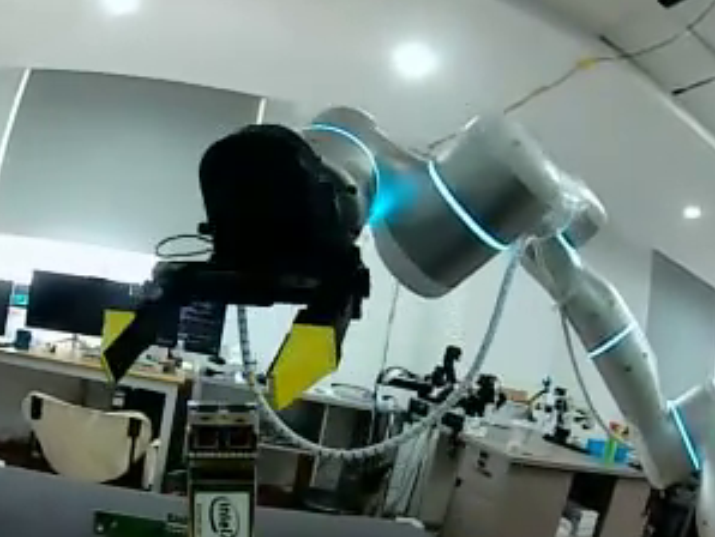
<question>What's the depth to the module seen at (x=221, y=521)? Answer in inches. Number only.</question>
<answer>3.8</answer>
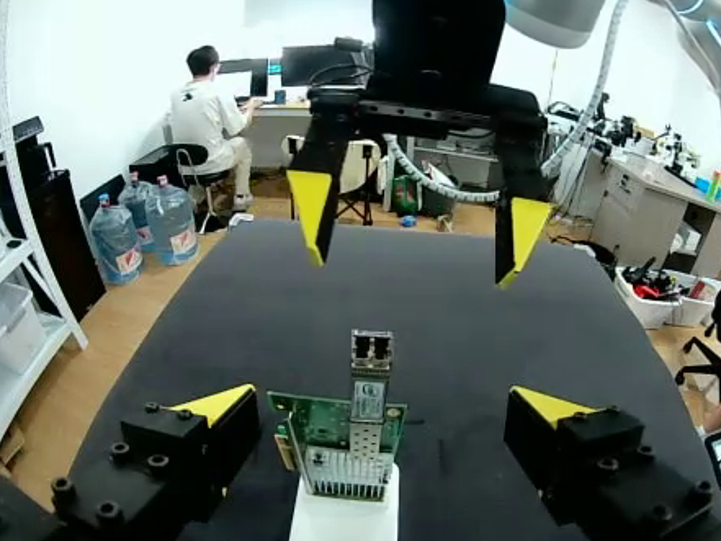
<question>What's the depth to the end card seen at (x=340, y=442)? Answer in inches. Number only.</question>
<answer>6.6</answer>
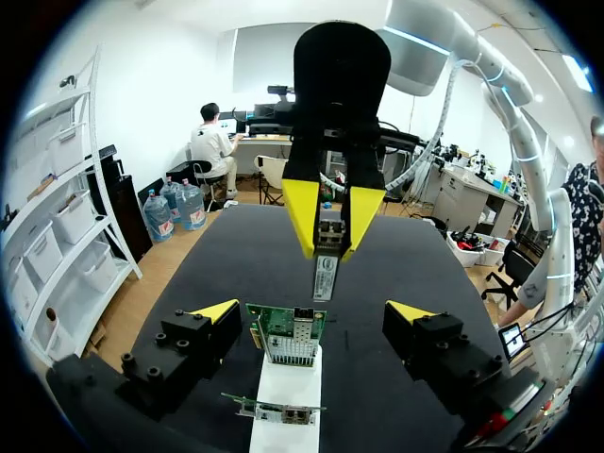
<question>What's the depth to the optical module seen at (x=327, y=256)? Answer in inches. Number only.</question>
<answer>4.2</answer>
